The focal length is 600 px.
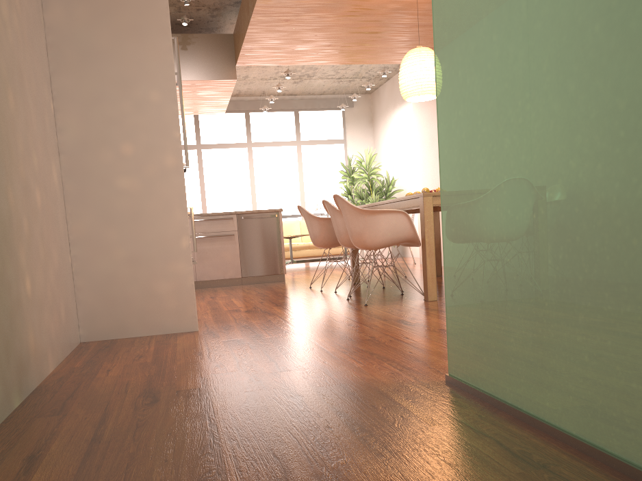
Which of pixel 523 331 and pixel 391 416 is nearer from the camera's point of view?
pixel 523 331

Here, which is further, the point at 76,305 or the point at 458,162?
the point at 76,305

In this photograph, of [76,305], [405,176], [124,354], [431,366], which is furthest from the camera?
[405,176]

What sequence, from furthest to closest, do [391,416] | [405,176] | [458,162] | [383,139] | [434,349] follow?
[383,139], [405,176], [434,349], [458,162], [391,416]

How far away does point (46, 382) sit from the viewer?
2.58 m

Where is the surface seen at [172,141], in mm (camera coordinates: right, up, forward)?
(-919, 603, 3795)

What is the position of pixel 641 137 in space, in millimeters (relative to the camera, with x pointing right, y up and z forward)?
(635, 202, 1235)

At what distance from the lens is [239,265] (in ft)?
24.2

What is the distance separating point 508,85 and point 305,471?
1156 mm

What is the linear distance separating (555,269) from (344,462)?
2.34ft

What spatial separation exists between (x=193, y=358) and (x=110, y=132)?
1.60 m

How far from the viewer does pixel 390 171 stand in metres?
12.2

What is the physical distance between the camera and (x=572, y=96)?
4.72 feet

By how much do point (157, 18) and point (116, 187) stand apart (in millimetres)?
1041

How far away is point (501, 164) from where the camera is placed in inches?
69.1

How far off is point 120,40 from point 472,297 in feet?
9.22

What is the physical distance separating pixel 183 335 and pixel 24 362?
52.8 inches

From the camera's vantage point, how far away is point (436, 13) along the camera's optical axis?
2123 millimetres

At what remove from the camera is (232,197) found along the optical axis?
12441 millimetres

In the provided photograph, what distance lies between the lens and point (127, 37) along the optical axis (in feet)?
12.3

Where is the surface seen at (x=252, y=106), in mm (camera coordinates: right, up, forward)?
(-1389, 2686, 12507)

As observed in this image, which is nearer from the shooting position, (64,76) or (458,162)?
(458,162)

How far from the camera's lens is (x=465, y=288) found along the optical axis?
6.57 feet
